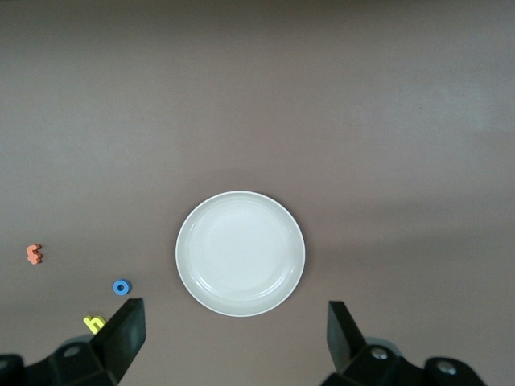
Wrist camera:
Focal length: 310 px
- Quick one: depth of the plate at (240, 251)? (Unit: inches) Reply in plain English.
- The plate at (240, 251) lies at roughly 19.5 inches from the camera.
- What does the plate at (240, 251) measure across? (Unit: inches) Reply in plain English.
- The plate at (240, 251) has a width of 7.8 inches.
